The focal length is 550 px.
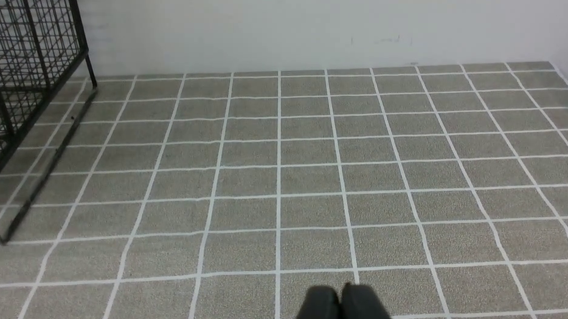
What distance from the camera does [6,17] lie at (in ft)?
1.754

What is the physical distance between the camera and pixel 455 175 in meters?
0.419

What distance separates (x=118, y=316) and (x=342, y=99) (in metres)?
0.299

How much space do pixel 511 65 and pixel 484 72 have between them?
35 mm

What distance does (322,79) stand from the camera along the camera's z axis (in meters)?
0.565

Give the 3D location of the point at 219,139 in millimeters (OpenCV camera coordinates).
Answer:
(-55, -17, 477)

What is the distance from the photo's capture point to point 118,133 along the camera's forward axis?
490 millimetres

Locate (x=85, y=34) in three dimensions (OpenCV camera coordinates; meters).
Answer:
(-0.188, -0.118, 0.547)

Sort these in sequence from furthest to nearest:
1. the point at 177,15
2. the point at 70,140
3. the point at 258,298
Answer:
the point at 177,15 > the point at 70,140 > the point at 258,298

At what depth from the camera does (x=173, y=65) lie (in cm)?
58.4

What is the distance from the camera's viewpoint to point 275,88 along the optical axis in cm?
55.5

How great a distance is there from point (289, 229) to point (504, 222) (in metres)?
0.149

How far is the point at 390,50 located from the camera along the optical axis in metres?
0.574

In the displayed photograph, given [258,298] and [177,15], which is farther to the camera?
[177,15]

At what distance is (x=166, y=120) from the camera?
1.666 feet

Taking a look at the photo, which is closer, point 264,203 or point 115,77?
point 264,203

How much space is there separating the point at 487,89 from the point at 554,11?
10.7 centimetres
